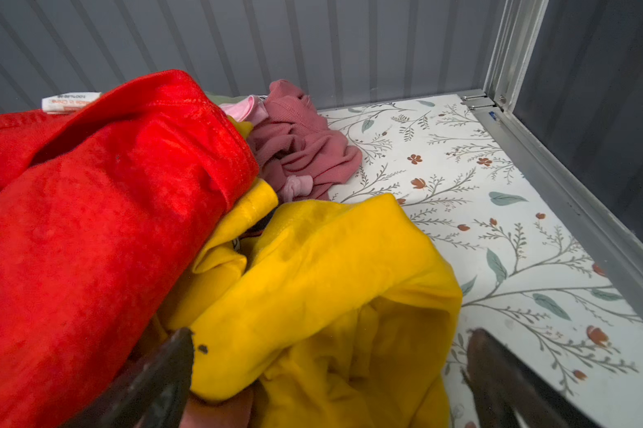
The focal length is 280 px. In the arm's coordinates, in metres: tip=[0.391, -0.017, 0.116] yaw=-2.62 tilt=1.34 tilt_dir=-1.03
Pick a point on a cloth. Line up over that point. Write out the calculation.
Cloth: at (335, 320)
Spot straight below the gripper: (341, 409)
Offset right in the image ≈ 0.000 m
Offset up in the image ≈ 0.028 m
Image right, in the arm's axes = (cos(yaw), sin(yaw)) = (cos(-2.62), sin(-2.62)) = (-0.867, -0.498)
Image up, in the arm's axes = (-sin(yaw), cos(yaw)) = (0.498, -0.867)
Move = offset right · image right + offset up · image up = 0.000 · (-0.867, -0.498) + 0.028 · (0.498, -0.867) = (0.014, -0.024) m
Target = tip + move = (0.391, -0.017) + (0.014, -0.024) = (0.405, -0.041) m
Distance to move = √(0.014² + (-0.024)²) = 0.028 m
Lined up before the move (within 0.02 m)? 0.028 ≥ 0.02, so no
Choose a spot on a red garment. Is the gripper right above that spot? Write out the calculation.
Red garment: at (95, 194)
Spot straight below the gripper: (341, 409)
Offset right in the image ≈ -0.102 m
Offset up in the image ≈ 0.054 m
Image right, in the arm's axes = (cos(yaw), sin(yaw)) = (cos(-2.62), sin(-2.62)) = (-0.867, -0.498)
Image up, in the arm's axes = (-sin(yaw), cos(yaw)) = (0.498, -0.867)
Move = offset right · image right + offset up · image up = -0.102 · (-0.867, -0.498) + 0.054 · (0.498, -0.867) = (0.115, 0.004) m
Target = tip + move = (0.391, -0.017) + (0.115, 0.004) = (0.506, -0.013) m
Distance to move = √(0.115² + 0.004²) = 0.115 m
Lined up (within 0.02 m)? 0.115 ≥ 0.02, so no
